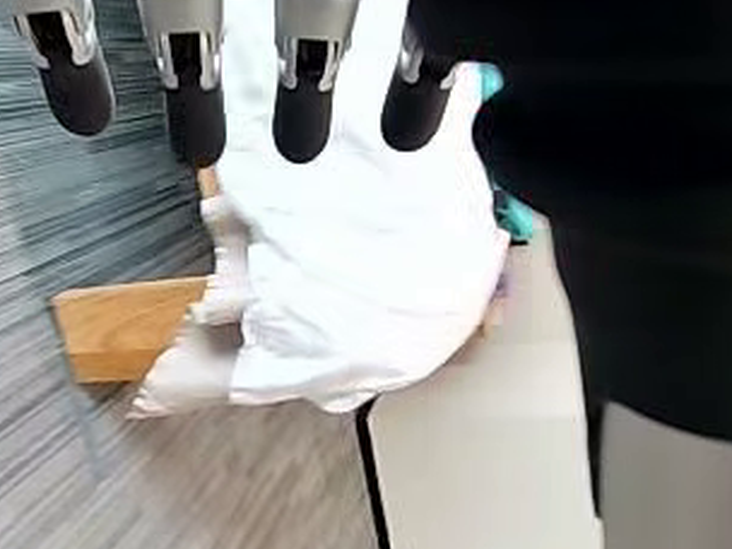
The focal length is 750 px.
Is the spot at (453, 268) nearer than 1m to the camera or not?

yes

How distant is the spot at (374, 475) from the spot at (581, 73)? Use m. A rough figure will do.

It's about 1.84m.

In three-dimensional space, how far apart are the spot at (3, 208) and the spot at (186, 372)? Use m. A rough figure will do.

approx 0.29m

i need the depth for the spot at (374, 475)
Use m. A rough figure will do.

Its depth is about 1.83m.

The spot at (347, 328) to the spot at (453, 268), how far? Use m. A rough figure will do.

Around 0.14m.

Camera distance of the spot at (581, 73)? Use m. A rough figure will do.

The depth is 0.06m.

I'd like the distance from the camera to the spot at (186, 372). Use m. A rough figure will do.

0.87m, roughly.

